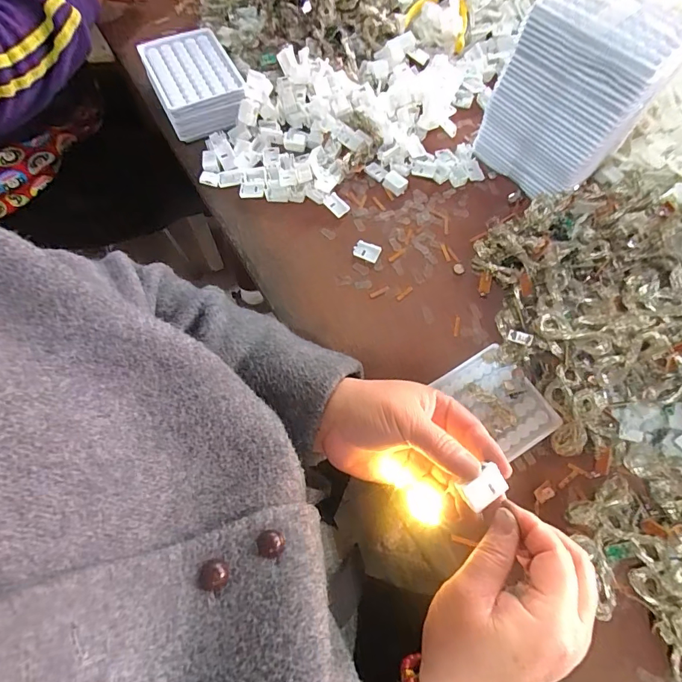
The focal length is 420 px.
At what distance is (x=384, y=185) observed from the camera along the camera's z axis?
0.502 meters

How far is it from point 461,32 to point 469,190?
25.2cm

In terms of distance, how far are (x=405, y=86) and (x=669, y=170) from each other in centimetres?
32.1

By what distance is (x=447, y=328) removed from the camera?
0.427 meters

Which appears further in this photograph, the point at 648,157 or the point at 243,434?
the point at 648,157

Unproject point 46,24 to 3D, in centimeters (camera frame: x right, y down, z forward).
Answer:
(-34.0, -36.6, 49.5)

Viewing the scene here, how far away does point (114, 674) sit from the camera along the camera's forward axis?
165 millimetres

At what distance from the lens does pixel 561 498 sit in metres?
0.355

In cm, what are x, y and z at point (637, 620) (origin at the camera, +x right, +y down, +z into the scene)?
(23.0, 21.7, 31.8)

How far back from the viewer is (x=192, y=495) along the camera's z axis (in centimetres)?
23.4

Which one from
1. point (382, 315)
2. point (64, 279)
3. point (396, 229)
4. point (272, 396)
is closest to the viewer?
point (64, 279)

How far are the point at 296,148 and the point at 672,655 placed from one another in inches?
23.37

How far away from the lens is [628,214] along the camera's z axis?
420 millimetres

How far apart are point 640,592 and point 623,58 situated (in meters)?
0.438

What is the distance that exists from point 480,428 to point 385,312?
0.605 feet

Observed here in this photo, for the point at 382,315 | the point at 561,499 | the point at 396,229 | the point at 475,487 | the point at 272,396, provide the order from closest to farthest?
the point at 475,487 < the point at 272,396 < the point at 561,499 < the point at 382,315 < the point at 396,229

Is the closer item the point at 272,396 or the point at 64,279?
the point at 64,279

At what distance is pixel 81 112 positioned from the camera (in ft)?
2.249

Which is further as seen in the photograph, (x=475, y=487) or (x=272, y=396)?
(x=272, y=396)

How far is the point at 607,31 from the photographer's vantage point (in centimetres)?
37.1

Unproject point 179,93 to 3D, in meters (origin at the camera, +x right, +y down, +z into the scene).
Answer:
(-0.186, -0.285, 0.491)

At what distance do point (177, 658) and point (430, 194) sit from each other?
1.588 ft

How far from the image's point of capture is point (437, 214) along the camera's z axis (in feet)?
1.603
